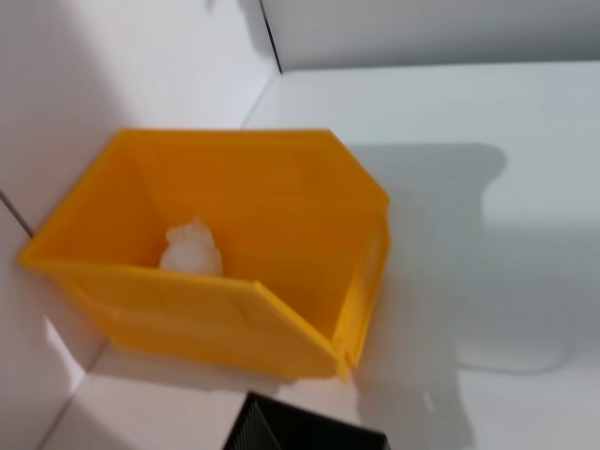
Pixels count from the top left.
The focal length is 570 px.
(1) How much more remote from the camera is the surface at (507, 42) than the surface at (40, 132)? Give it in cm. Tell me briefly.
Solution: 22.1 centimeters behind.
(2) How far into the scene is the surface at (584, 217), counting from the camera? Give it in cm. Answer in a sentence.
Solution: The camera is 45.0 centimeters from the surface at (584, 217).
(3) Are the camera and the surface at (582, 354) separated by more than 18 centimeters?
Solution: yes
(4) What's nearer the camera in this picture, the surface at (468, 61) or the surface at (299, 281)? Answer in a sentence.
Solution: It looks like the surface at (299, 281) is nearer.
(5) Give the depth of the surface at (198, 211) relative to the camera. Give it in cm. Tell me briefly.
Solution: 48.7 centimeters from the camera.
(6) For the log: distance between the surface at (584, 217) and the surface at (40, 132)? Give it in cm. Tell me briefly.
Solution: ~41.1 centimeters
